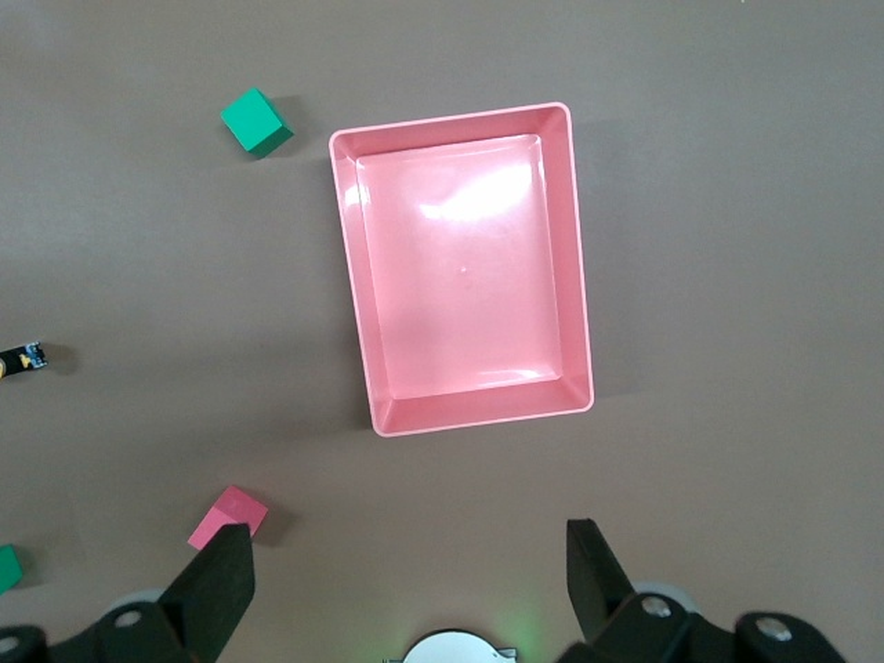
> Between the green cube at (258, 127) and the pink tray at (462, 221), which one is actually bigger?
pink tray
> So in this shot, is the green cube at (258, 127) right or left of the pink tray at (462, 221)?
left
